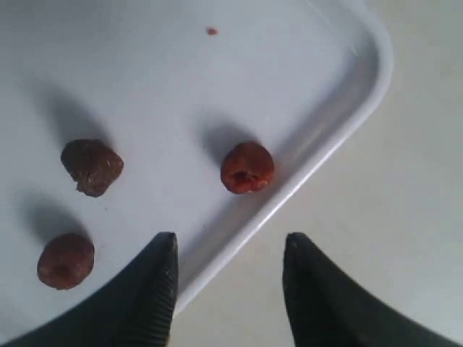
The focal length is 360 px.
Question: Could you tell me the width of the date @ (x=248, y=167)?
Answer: I'd put it at 2.7cm.

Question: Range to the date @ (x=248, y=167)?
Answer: That's 16.6cm.

